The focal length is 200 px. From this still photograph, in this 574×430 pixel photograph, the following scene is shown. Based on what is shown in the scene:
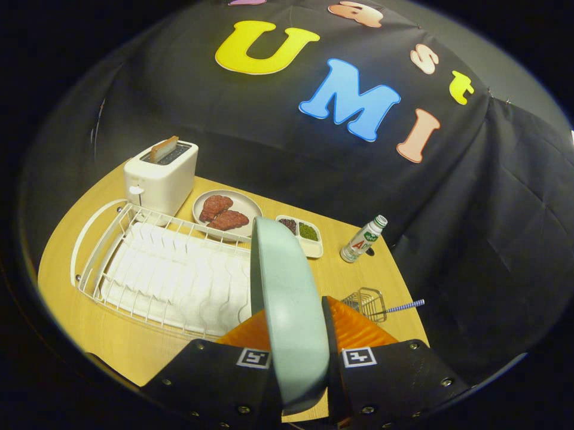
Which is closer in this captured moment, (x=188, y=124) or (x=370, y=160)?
(x=188, y=124)

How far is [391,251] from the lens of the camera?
1068 millimetres

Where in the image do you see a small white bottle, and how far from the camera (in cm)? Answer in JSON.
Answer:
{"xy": [363, 239], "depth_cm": 55.5}

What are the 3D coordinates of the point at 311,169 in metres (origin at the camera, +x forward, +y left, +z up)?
(0.797, -0.100, 0.221)

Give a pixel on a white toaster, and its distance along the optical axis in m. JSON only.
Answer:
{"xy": [159, 176], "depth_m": 0.359}

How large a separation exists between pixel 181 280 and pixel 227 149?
56.4 centimetres

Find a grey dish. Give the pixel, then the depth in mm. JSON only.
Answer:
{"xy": [239, 206], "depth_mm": 646}

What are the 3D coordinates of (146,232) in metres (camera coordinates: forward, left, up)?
(0.398, 0.358, -0.043)

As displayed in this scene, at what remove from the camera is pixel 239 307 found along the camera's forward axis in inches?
14.10

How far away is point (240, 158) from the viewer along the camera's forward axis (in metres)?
0.73

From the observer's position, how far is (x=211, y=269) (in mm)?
412

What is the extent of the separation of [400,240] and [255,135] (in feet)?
3.36

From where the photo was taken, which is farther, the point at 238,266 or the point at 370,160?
the point at 370,160

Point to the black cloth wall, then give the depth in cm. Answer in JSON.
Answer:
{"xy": [257, 149], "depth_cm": 71.6}

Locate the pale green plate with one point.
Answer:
(287,310)

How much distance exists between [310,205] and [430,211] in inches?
27.16

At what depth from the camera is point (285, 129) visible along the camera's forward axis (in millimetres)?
674

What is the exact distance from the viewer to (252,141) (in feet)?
2.27

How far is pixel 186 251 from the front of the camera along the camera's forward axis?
418mm

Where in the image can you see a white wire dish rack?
(161, 278)

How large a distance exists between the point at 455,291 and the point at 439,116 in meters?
1.02

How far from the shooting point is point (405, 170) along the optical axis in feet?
2.71

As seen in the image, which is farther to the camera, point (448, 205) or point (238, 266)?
point (448, 205)
